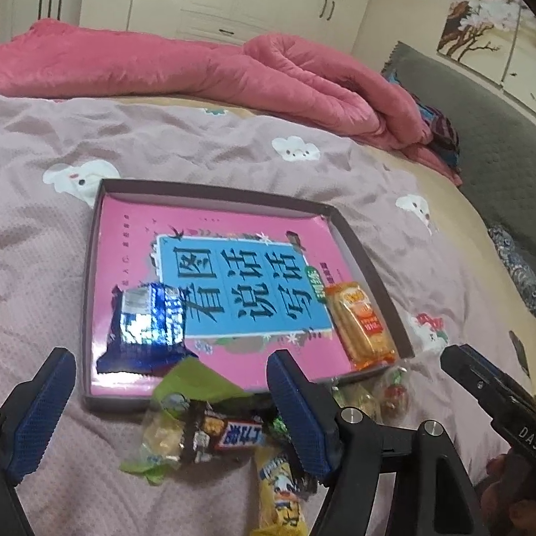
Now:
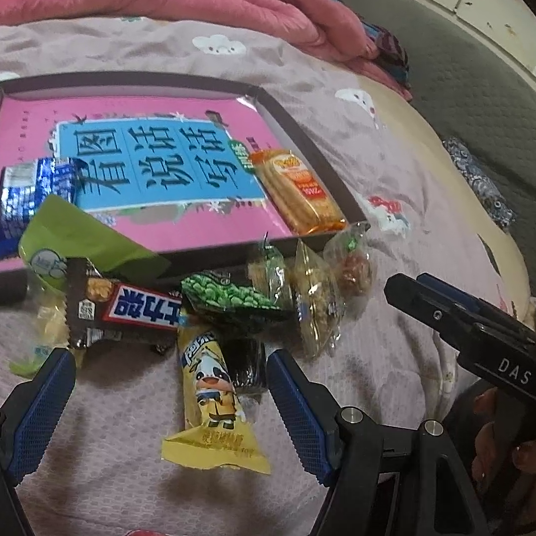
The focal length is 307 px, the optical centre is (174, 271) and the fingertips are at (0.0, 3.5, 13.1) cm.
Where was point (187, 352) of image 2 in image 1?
[266, 468]
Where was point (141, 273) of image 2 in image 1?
[236, 405]
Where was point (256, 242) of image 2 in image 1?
[325, 383]
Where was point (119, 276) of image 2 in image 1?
[222, 408]
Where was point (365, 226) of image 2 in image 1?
[410, 356]
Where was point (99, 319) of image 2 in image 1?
[211, 447]
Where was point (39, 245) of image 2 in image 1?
[172, 390]
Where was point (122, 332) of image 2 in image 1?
[223, 454]
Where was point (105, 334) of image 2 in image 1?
[212, 457]
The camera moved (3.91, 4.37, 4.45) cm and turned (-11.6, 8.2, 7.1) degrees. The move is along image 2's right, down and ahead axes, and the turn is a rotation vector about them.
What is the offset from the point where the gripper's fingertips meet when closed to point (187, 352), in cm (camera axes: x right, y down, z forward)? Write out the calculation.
Match in image 1: (266, 468)
Lens distortion: too large to triangulate
Depth ≈ 14.0 cm
Right of the camera = (x - centre x) * depth / focal length = (187 - 174) * 14.0 / 307 = 0.6 cm
Down from the camera = (y - centre y) * depth / focal length = (352 - 271) * 14.0 / 307 = 3.7 cm
Offset = (right, down, depth) - fingertips = (0.6, 3.7, 14.0) - (0.0, 3.5, 13.1) = (0.6, 0.2, 0.9) cm
Between the fingers? maybe
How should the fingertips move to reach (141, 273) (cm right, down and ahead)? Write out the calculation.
Match in image 1: (236, 405)
Lens distortion: too large to triangulate
Depth ≈ 16.2 cm
Right of the camera = (x - centre x) * depth / focal length = (141 - 174) * 16.2 / 307 = -1.7 cm
Down from the camera = (y - centre y) * depth / focal length = (273 - 271) * 16.2 / 307 = 0.1 cm
Offset = (right, down, depth) - fingertips = (-1.7, 0.1, 16.2) - (0.0, 3.5, 13.1) = (-1.7, -3.4, 3.1) cm
Between the fingers? no
